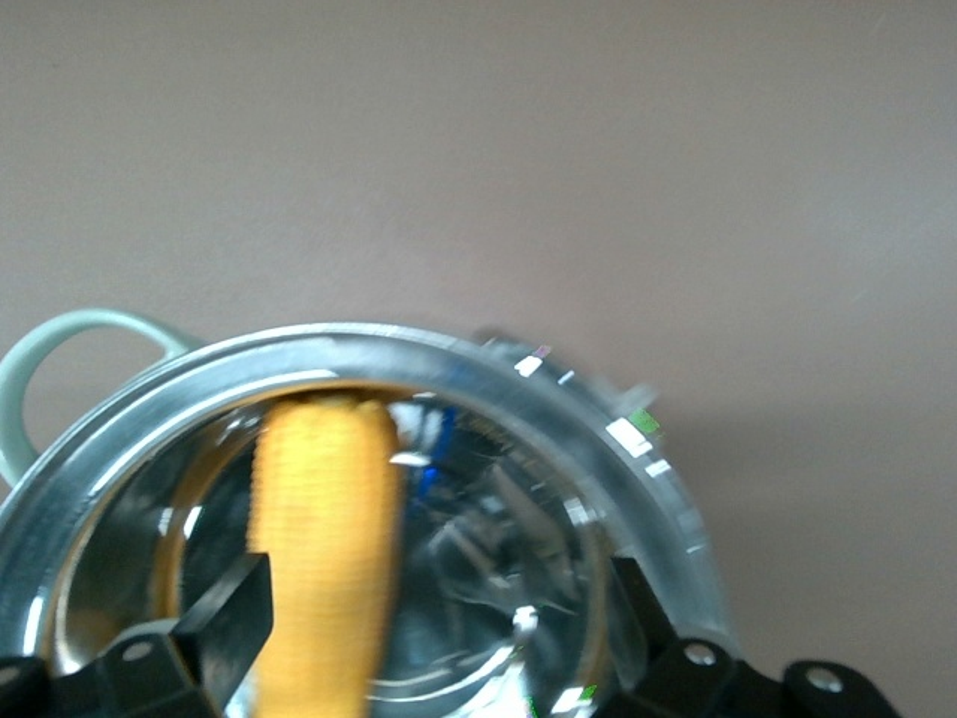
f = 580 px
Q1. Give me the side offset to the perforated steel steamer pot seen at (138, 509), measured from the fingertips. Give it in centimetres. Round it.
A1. 11 centimeters to the left

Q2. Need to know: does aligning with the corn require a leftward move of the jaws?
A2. yes

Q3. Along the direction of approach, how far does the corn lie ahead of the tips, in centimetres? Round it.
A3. 4 centimeters

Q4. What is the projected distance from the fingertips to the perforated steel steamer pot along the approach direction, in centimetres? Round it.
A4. 4 centimeters

